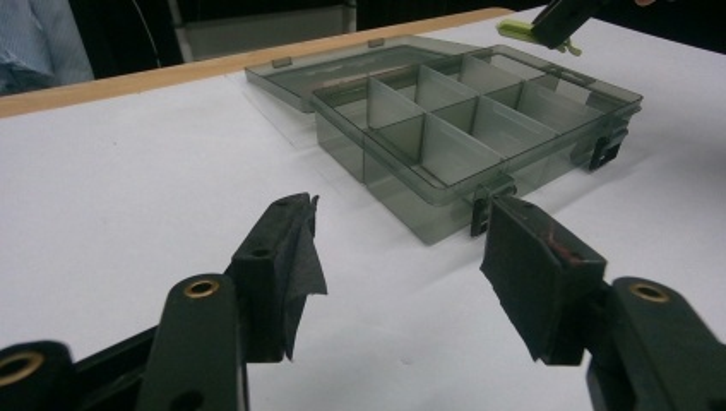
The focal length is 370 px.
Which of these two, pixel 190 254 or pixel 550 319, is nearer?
pixel 550 319

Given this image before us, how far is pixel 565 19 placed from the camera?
0.848 feet

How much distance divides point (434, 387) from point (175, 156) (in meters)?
0.228

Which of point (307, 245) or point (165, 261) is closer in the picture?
point (307, 245)

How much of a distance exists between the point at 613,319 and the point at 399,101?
0.699ft

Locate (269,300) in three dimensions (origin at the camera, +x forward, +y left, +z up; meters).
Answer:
(0.073, 0.018, -0.019)

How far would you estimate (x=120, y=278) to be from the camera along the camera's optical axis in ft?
0.616

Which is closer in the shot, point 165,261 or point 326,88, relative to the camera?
point 165,261

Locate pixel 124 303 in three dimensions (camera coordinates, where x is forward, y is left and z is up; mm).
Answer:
(177, 115, -47)

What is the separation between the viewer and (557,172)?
24.8 cm

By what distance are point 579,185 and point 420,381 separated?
0.178 m

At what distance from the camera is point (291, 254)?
0.280ft

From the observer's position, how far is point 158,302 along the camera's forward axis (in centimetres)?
17.7

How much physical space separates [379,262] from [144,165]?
7.13 inches

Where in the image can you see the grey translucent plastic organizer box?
[480,137]

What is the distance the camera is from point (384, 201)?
227 mm

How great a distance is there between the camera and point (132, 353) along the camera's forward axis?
6.4 centimetres

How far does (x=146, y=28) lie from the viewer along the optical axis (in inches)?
54.61
